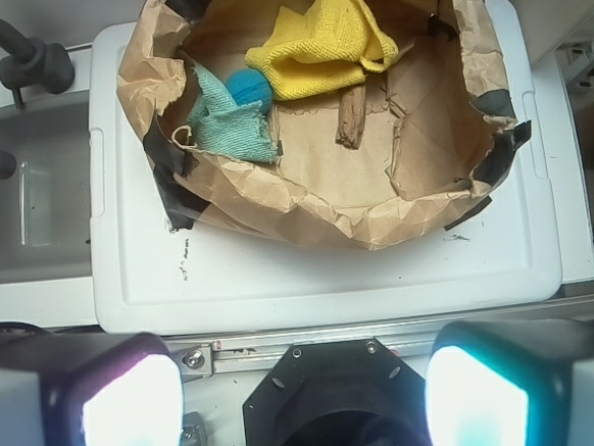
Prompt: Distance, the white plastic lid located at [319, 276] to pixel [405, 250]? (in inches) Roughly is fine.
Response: 3 inches

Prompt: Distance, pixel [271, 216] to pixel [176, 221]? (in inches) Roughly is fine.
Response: 5 inches

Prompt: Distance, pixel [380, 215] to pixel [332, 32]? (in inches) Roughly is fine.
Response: 6 inches

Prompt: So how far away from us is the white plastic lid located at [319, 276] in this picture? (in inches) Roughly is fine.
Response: 11 inches

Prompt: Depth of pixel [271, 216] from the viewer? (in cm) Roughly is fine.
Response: 20 centimeters

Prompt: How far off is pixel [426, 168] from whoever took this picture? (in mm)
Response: 294 millimeters

